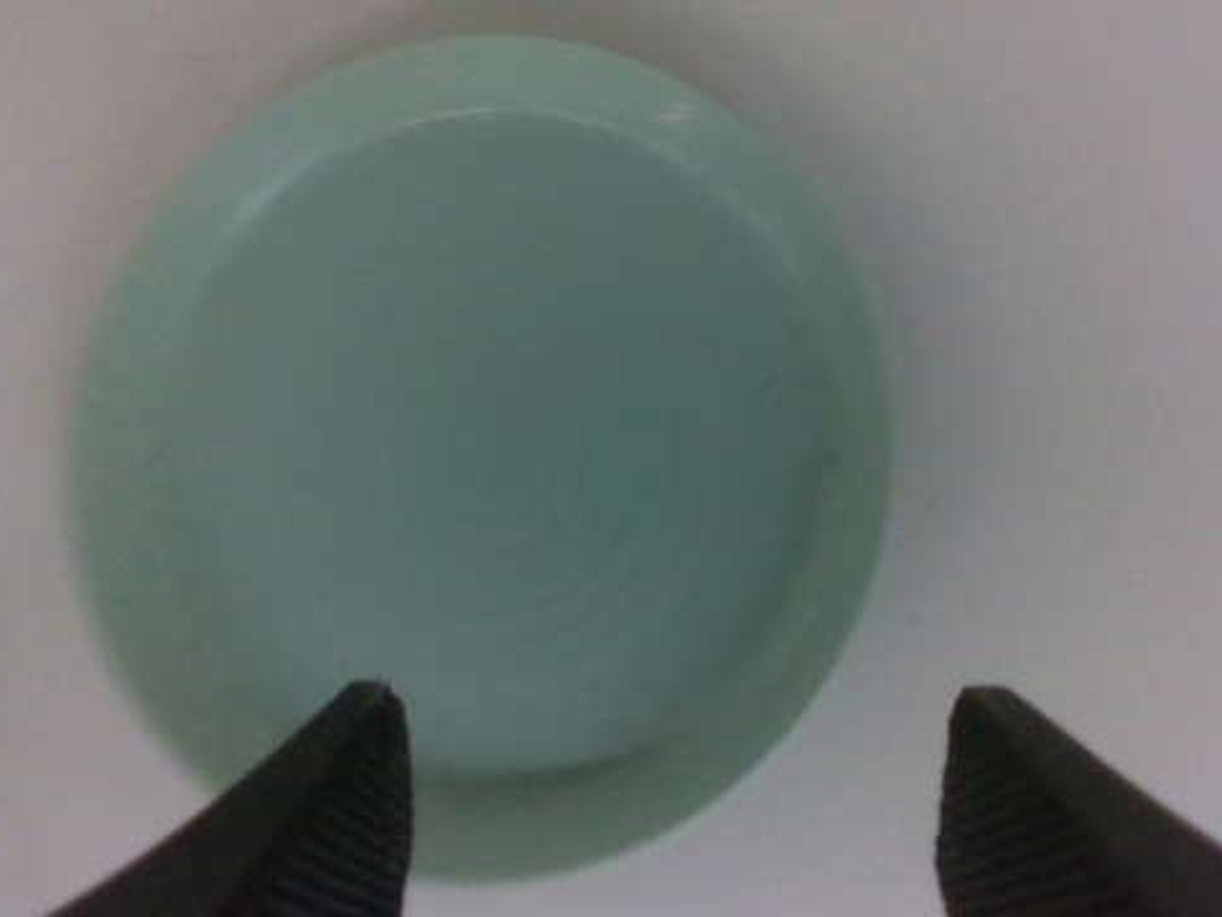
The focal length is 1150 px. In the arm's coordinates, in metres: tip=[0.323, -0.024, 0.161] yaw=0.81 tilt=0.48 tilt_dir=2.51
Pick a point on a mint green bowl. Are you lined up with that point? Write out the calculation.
Mint green bowl: at (479, 434)
Spot straight below the gripper: (689, 683)
Gap right in the image ≈ -0.049 m
Gap up in the image ≈ 0.059 m
Image right, in the arm's axes = (cos(yaw), sin(yaw)) = (cos(0.81), sin(0.81)) = (0.689, 0.724)
Image up, in the arm's axes = (-sin(yaw), cos(yaw)) = (-0.724, 0.689)
Move = gap right × image right + gap up × image up = -0.049 × (0.689, 0.724) + 0.059 × (-0.724, 0.689) = (-0.076, 0.005) m
Target = tip + move = (0.323, -0.024) + (-0.076, 0.005) = (0.247, -0.019) m
Length of the move = √((-0.076)² + 0.005²) = 0.076 m
Lined up (within 0.02 m)? 0.076 ≥ 0.02, so no
